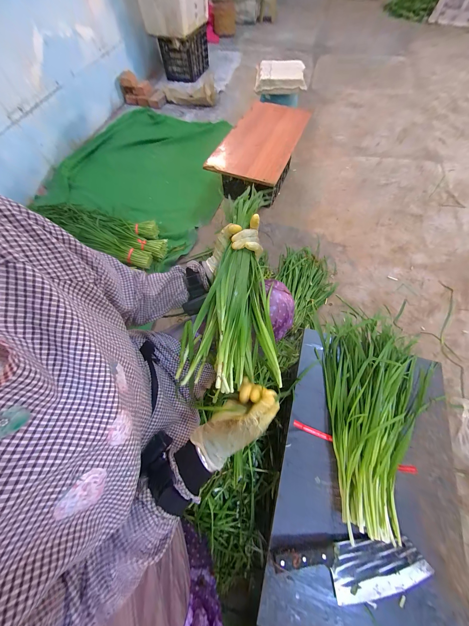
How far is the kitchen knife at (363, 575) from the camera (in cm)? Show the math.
Edge pixels: (277, 570), (423, 557)
True span parallel to the image plane ≈ 28.4 cm
Span in the image = √((423 − 277)² + (570 − 557)²) = 147 px
Focal length ≈ 200 px
Depth = focal length × true span / span in the image = 200 × 28.4 / 147 = 38.6 cm
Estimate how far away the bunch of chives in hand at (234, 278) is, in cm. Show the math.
Edge pixels: (238, 196), (253, 380)
True span parallel to the image plane ≈ 37.3 cm
Span in the image = √((253 − 238)² + (380 − 196)²) = 185 px
Depth = focal length × true span / span in the image = 200 × 37.3 / 185 = 40.3 cm
